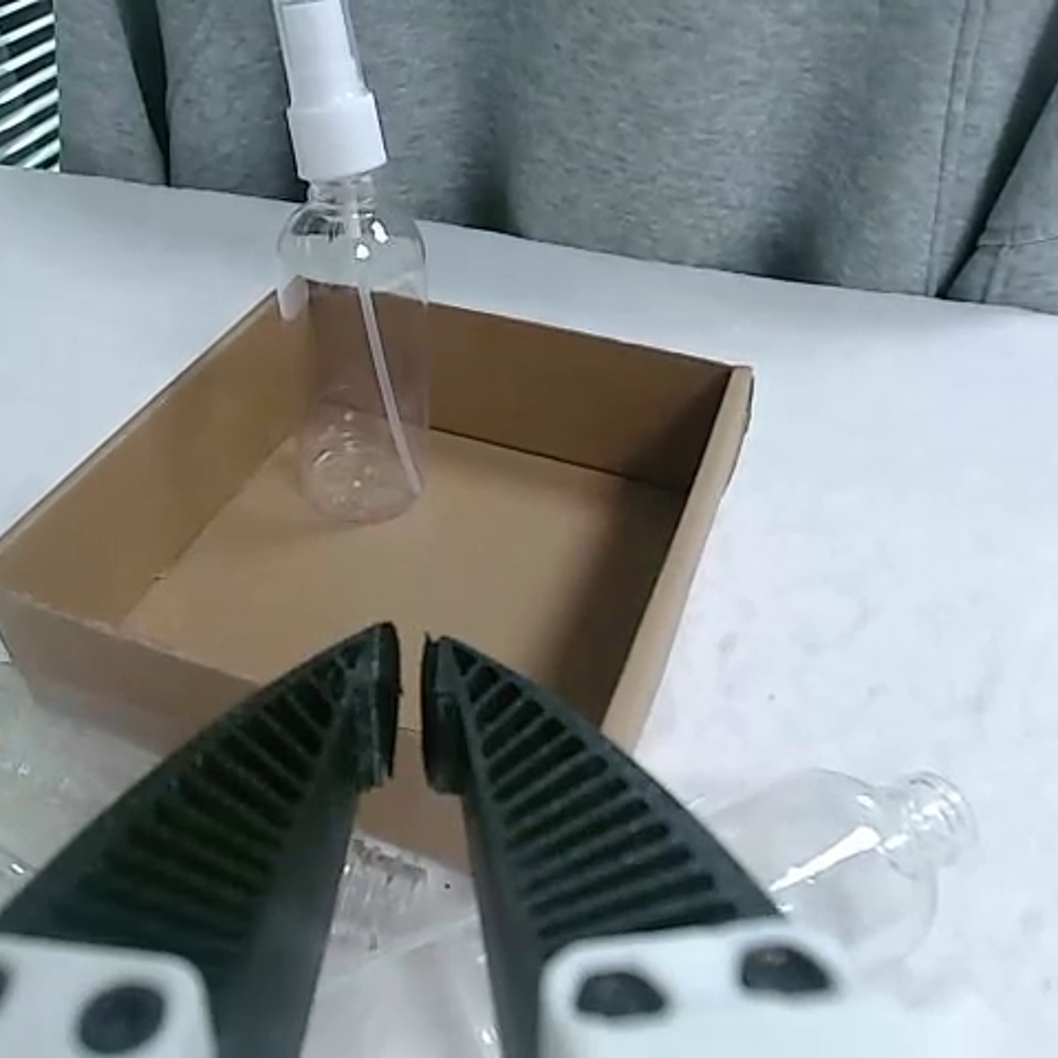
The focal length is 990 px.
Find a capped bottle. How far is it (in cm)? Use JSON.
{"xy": [355, 355], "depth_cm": 27.8}
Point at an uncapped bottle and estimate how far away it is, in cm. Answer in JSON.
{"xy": [840, 847], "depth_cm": 22.9}
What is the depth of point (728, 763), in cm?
24.5
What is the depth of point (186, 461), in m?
0.29
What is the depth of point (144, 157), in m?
0.52
